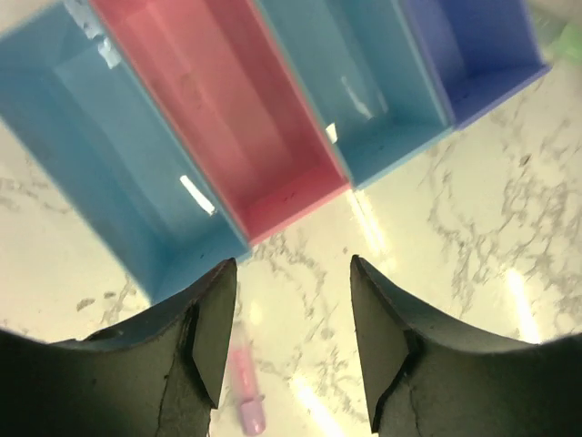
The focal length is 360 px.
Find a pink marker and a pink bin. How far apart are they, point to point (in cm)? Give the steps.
Pink marker: at (241, 368), depth ≈ 33.6 cm
Pink bin: at (205, 56), depth ≈ 25.5 cm
Gap in the image plane ≈ 25.8 cm
Depth gap = 33.6 - 25.5 = 8.1 cm
Total distance = sqrt(gap in the image plane^2 + depth gap^2) = sqrt(25.8^2 + 8.1^2) = 27.0 cm
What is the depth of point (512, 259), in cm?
35.7
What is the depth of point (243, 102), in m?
0.269
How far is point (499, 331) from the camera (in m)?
0.381
